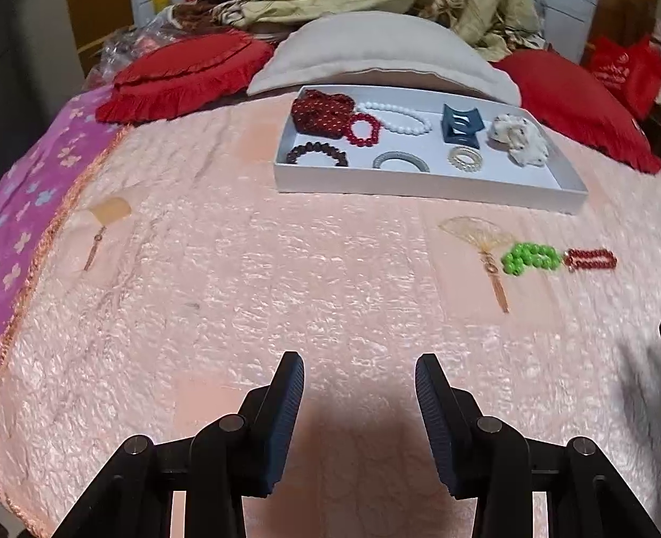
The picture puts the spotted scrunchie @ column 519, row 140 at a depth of 327 mm.
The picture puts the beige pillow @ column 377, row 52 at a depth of 413 mm.
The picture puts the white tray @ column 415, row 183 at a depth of 291 mm.
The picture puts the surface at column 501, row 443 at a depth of 63 mm.
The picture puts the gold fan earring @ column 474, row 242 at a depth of 267 mm.
